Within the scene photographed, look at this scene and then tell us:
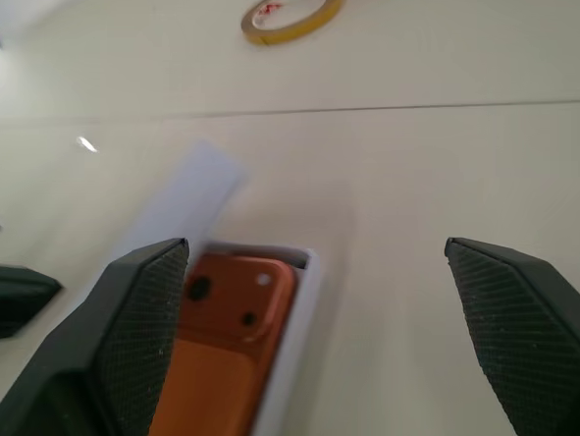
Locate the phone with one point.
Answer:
(233, 381)

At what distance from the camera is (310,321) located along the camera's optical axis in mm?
184

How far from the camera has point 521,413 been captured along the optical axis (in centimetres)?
7.1

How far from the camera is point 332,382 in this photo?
162 mm

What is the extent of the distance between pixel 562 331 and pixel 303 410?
12.2cm

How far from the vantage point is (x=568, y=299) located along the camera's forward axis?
2.59 inches

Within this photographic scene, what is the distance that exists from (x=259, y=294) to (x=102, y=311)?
0.362 ft

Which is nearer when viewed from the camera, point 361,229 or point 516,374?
point 516,374

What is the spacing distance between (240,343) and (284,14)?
377 millimetres

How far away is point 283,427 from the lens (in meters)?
0.16

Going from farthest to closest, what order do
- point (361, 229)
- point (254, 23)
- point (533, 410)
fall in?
point (254, 23)
point (361, 229)
point (533, 410)

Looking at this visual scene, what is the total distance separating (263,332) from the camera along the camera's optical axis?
158 millimetres

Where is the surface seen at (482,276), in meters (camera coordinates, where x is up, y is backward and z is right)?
(-0.013, -0.085, 0.042)

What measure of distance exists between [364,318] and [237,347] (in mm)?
58

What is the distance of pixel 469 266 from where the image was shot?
0.09m

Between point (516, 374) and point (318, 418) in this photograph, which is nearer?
point (516, 374)

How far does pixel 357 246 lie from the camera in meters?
0.20

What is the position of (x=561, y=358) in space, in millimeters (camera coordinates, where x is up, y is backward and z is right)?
(-22, -61, 43)
